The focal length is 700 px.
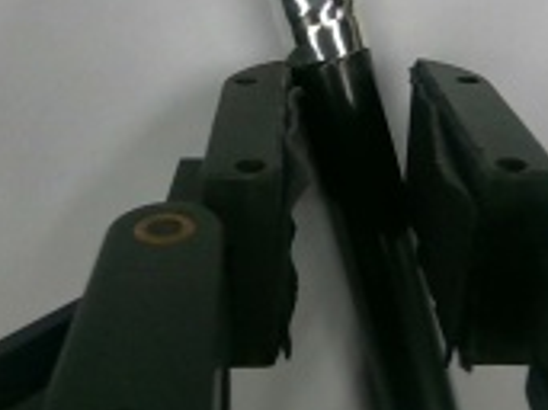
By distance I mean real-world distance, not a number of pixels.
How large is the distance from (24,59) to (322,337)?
6.4 cm

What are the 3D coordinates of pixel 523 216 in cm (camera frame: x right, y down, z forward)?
(2.6, 0.1, 7.2)

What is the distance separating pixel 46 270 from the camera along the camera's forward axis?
4.41 inches

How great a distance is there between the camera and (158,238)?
0.225ft

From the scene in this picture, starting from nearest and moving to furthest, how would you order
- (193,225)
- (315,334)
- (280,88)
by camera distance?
(193,225)
(280,88)
(315,334)

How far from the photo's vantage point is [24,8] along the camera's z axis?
0.103 meters

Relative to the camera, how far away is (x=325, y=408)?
12.1cm

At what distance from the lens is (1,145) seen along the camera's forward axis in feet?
0.352

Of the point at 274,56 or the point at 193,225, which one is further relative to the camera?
the point at 274,56

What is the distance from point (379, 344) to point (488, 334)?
0.029 m

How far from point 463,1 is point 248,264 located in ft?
0.194

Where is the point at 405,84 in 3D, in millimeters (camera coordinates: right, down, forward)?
(21, -19, 107)

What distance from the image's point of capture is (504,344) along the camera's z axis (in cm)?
7.9

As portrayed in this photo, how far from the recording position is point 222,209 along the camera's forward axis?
0.243 ft

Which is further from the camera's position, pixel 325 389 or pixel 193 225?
pixel 325 389

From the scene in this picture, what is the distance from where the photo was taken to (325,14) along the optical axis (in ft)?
0.311

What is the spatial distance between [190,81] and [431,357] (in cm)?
5.6

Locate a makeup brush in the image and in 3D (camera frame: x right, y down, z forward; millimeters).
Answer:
(328, 20), at (8, -26, 95)
